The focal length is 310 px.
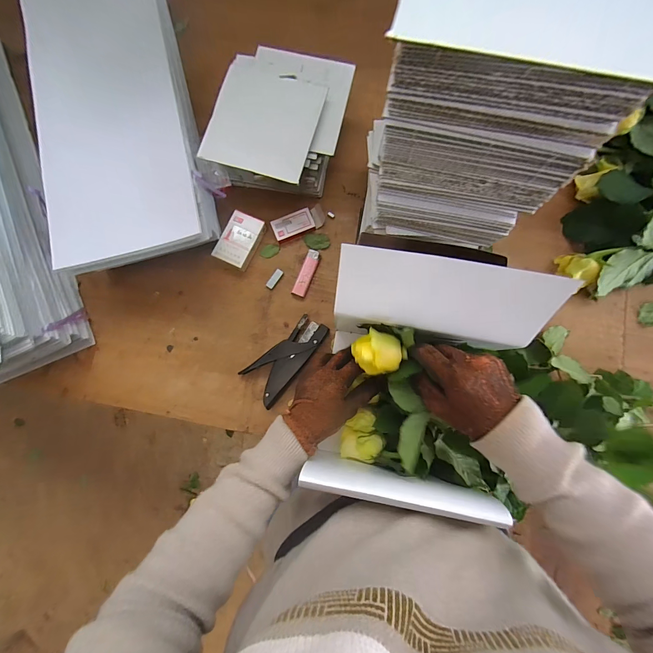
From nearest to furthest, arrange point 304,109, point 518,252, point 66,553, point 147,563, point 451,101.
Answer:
point 451,101 → point 147,563 → point 304,109 → point 518,252 → point 66,553

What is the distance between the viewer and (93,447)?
1356 mm

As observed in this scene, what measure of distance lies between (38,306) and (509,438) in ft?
2.012

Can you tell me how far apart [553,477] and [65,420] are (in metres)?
1.767

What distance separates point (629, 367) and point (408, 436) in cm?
41.7

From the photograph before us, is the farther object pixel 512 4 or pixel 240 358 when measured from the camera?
pixel 240 358

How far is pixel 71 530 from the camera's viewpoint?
128.6 centimetres

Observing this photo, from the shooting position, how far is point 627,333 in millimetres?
495

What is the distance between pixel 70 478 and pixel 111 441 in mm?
243

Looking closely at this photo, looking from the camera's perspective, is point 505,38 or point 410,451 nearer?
point 505,38

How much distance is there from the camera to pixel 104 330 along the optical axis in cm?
52.1

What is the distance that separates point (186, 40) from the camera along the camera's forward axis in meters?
0.596

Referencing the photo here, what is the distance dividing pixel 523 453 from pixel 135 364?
21.69 inches

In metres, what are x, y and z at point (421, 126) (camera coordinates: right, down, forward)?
(0.075, -0.158, 0.244)

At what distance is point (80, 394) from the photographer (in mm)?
505

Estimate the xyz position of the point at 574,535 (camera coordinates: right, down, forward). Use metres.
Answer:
(0.219, 0.184, 0.273)

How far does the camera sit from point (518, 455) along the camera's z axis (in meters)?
0.286

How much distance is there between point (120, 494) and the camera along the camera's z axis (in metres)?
1.310

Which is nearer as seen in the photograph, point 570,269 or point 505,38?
point 505,38

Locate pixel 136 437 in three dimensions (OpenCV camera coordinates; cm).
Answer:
(-82.1, 48.0, 133.4)

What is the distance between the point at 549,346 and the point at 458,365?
0.264m

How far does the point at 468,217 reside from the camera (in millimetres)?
363

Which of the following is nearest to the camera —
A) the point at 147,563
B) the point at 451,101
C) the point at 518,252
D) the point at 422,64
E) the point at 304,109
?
the point at 422,64
